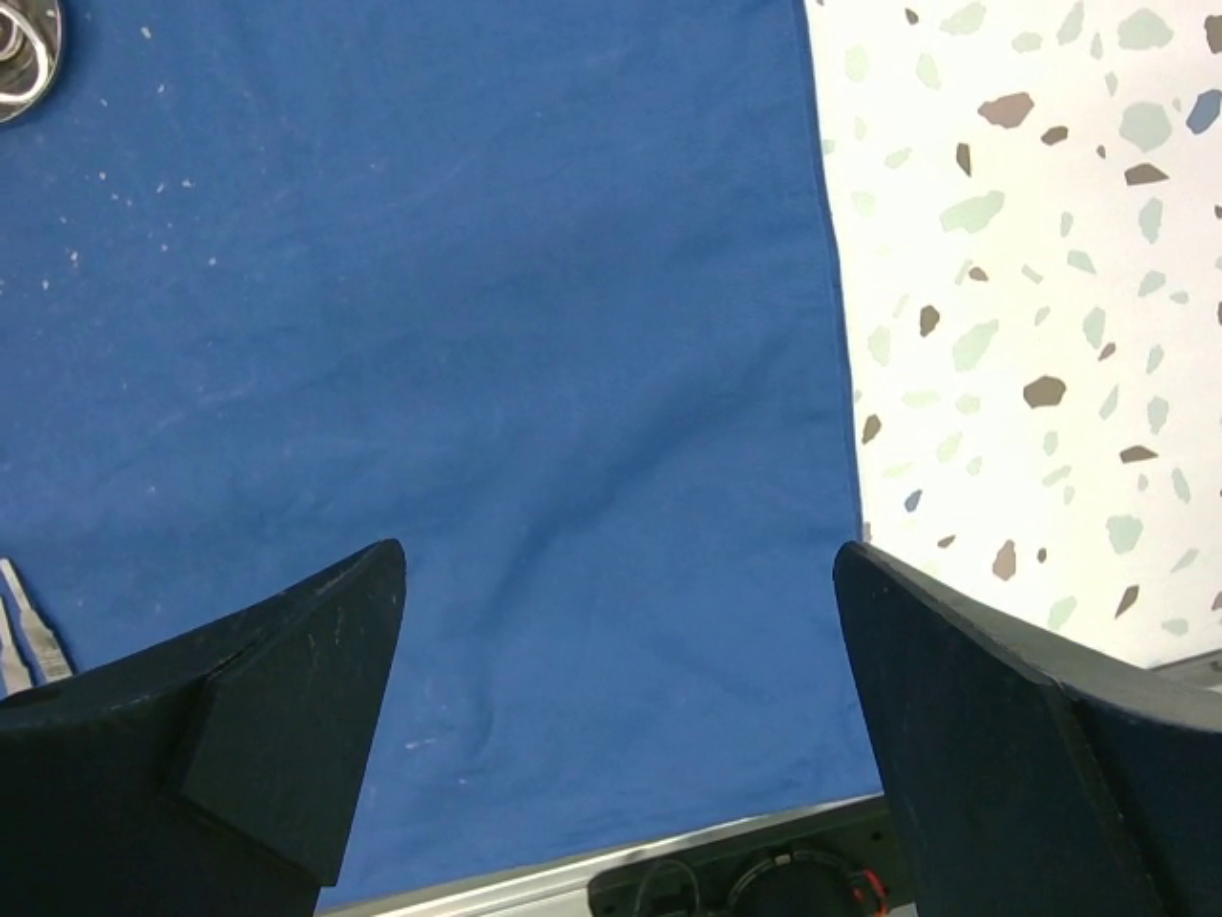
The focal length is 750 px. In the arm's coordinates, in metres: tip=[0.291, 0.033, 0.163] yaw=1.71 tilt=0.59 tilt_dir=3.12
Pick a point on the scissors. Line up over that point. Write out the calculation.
Scissors: at (52, 663)
Going straight down, the gripper lands at: (582, 406)
Offset right in the picture ≈ -0.213 m
Offset up in the picture ≈ -0.099 m
Picture right, in the arm's axes = (cos(yaw), sin(yaw)) = (cos(1.71), sin(1.71)) = (-0.139, 0.990)
Picture up, in the arm's axes = (-sin(yaw), cos(yaw)) = (-0.990, -0.139)
Move = offset right × picture right + offset up × picture up = -0.213 × (-0.139, 0.990) + (-0.099) × (-0.990, -0.139) = (0.128, -0.197) m
Goal = tip + move = (0.291, 0.033) + (0.128, -0.197) = (0.419, -0.164) m
Distance to move = √(0.128² + (-0.197)²) = 0.235 m
Lined up before moving (within 0.02 m)? 0.235 ≥ 0.02, so no
